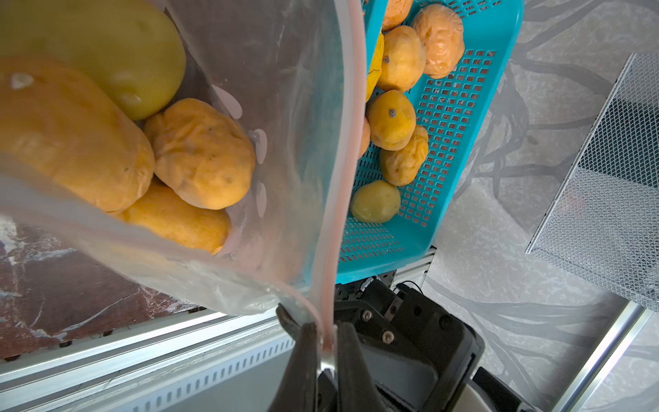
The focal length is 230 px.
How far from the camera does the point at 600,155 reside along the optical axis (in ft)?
1.26

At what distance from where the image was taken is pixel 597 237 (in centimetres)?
41.8

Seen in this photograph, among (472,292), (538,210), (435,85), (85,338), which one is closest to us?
(85,338)

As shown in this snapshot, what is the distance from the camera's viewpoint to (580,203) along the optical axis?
41.4cm

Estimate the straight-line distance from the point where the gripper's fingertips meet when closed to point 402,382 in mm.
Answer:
49

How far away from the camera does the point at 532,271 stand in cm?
54.1

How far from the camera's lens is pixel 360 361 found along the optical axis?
2.85 inches

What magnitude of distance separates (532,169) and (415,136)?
16.26 inches

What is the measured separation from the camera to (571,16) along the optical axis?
19.32 inches

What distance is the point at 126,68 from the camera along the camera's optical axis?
13.1 centimetres

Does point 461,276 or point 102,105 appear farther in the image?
point 461,276

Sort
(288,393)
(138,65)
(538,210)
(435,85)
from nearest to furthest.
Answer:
(288,393) → (138,65) → (435,85) → (538,210)

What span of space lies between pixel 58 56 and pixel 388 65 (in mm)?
261

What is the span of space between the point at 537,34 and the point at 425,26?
463 mm

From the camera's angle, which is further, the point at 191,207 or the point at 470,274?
the point at 470,274

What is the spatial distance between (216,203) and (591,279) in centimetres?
66.0

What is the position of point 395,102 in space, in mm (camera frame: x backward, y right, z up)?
(-264, 77, 110)

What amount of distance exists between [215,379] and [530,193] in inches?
28.49

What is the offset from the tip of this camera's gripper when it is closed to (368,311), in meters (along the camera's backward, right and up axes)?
(-0.053, 0.026, -0.014)

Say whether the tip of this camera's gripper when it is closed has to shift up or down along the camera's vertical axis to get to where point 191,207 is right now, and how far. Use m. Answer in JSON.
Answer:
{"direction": "up", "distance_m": 0.049}

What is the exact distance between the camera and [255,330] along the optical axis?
34.9 cm

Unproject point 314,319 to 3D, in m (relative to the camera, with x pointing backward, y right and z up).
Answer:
(-0.095, -0.006, -0.044)

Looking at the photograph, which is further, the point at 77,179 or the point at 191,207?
the point at 191,207

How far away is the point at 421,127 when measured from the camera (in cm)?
34.0

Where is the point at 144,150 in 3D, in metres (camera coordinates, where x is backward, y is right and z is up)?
(-0.127, -0.101, 0.028)

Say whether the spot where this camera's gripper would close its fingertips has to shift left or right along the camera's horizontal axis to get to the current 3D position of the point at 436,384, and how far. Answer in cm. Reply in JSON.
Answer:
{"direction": "right", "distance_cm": 5.5}

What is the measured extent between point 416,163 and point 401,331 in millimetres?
247
